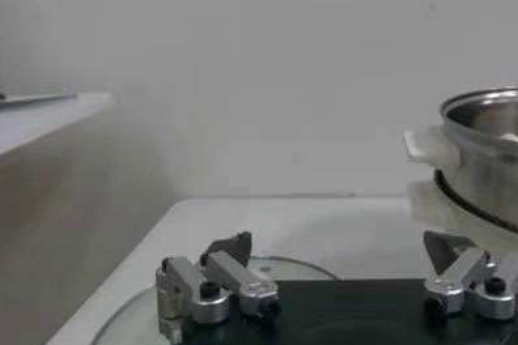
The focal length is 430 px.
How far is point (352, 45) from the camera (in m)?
0.701
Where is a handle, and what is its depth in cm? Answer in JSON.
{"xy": [431, 150], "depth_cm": 39.2}
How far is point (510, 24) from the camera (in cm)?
67.5
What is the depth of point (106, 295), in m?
0.519
